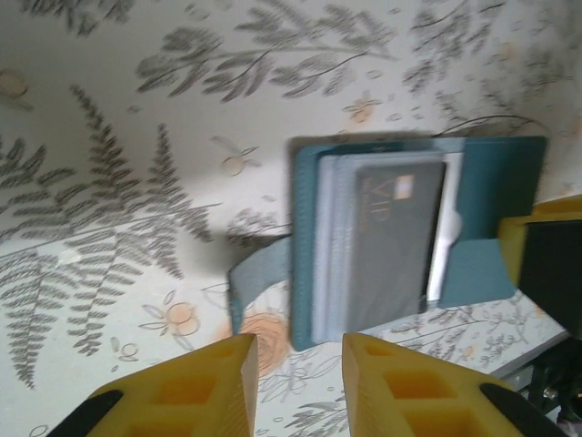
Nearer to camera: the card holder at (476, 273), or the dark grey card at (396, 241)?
the dark grey card
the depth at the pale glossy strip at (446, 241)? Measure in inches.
~7.5 in
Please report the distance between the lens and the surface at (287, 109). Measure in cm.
~14.6 cm
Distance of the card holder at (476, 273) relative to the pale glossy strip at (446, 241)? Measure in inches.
~1.4 in
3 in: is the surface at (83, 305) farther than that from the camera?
yes
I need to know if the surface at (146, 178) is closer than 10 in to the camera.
yes
